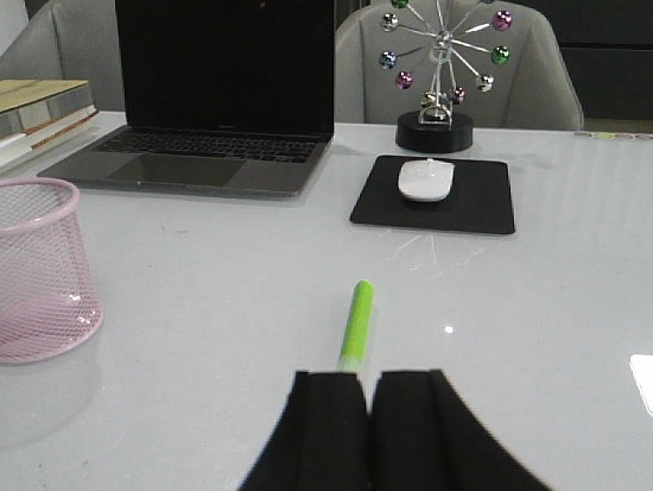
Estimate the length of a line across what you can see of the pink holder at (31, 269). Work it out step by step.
Actual span ≈ 12.8 cm
Edges: (42, 178), (42, 360)
Apparent span = 360 − 178 = 182 px
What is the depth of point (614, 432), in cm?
34.3
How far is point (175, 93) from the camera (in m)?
0.817
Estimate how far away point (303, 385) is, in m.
0.108
